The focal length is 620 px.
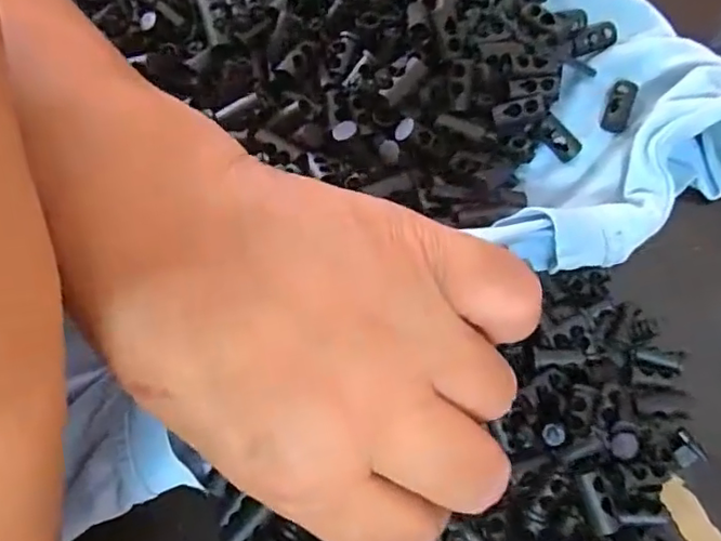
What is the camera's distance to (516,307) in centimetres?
14.3

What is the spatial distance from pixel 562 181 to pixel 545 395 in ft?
0.269

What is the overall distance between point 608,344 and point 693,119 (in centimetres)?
8.0

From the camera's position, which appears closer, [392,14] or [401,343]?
[401,343]

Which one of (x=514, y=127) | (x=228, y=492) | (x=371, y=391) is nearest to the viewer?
(x=371, y=391)

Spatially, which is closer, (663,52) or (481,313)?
(481,313)

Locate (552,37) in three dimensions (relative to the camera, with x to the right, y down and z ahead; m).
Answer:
(0.072, -0.087, 0.231)

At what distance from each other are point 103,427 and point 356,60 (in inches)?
5.99

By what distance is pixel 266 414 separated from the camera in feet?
0.427

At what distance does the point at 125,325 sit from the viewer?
137mm

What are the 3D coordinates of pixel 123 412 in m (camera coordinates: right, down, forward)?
(-0.075, 0.045, 0.196)

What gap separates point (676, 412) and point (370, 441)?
12.3 centimetres

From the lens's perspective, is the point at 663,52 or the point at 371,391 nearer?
the point at 371,391

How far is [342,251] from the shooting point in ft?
0.458

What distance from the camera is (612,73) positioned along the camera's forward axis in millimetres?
237

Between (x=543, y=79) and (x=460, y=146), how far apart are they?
0.130 feet

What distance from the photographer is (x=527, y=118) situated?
0.716 feet

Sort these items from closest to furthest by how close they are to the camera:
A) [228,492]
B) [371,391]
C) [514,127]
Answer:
[371,391], [228,492], [514,127]

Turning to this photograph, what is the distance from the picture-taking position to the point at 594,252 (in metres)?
0.202

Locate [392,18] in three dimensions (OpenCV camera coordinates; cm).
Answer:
(1.2, -9.2, 22.7)

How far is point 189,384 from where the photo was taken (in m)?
0.135

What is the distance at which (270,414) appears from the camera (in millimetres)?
130

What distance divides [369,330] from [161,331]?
0.046 metres
